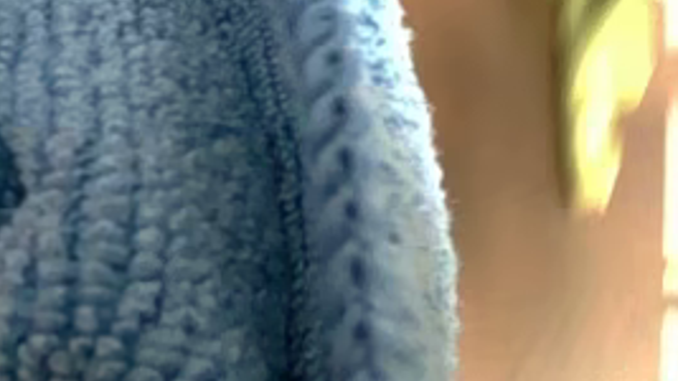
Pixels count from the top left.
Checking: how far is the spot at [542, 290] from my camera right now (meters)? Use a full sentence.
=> Relative to the camera, the spot at [542, 290] sits at a depth of 0.597 meters.
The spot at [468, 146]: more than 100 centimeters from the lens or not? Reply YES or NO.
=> NO.
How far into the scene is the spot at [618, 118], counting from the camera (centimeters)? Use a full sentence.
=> In camera coordinates, the spot at [618, 118] has a depth of 77.7 centimeters.
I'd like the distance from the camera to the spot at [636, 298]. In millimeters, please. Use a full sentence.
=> The spot at [636, 298] sits 871 millimeters from the camera.
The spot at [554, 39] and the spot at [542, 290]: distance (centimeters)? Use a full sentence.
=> The vector from the spot at [554, 39] to the spot at [542, 290] has a length of 18.0 centimeters.
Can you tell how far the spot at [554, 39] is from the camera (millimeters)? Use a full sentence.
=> From the viewpoint of this photo, the spot at [554, 39] is 596 millimeters away.
